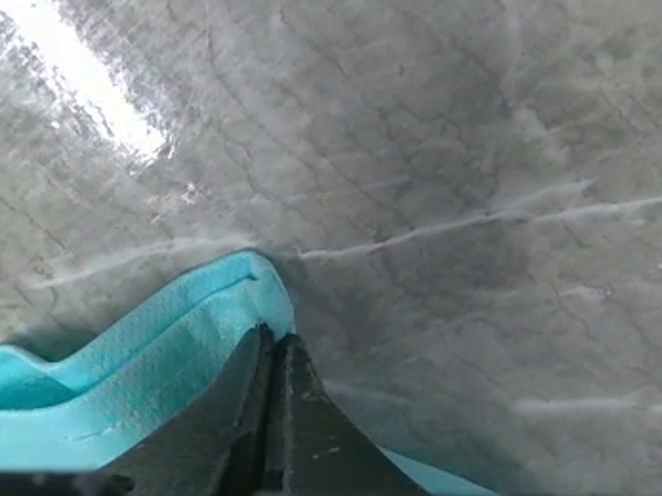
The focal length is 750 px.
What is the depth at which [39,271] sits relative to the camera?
0.15 metres

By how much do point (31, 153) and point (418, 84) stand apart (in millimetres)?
74

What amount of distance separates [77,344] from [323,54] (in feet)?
0.26

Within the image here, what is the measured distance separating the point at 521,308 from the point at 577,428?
0.105 ft

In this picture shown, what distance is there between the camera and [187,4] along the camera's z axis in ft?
0.43

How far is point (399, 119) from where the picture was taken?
5.41 inches

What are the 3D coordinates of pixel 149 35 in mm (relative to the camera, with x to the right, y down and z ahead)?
(-32, -38, 133)

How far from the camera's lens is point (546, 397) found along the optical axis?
0.520ft

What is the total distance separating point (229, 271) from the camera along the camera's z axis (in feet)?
0.48

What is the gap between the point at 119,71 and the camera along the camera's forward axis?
135 mm

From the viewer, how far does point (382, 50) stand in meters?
0.13

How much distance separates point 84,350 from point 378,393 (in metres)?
0.06

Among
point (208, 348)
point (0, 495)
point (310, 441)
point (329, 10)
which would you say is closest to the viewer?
point (0, 495)

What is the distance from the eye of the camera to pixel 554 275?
0.15 m

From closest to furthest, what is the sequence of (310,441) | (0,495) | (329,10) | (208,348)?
(0,495) → (310,441) → (329,10) → (208,348)

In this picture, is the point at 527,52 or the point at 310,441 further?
the point at 527,52

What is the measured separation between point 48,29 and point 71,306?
0.06m

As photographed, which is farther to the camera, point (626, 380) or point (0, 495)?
point (626, 380)

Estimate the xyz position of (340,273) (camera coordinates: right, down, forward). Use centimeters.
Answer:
(0.2, 0.5, 14.9)

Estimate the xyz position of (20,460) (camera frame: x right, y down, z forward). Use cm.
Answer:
(-6.9, 4.7, 16.3)

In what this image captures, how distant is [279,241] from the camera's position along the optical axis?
0.15 m

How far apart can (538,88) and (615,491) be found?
3.64 inches
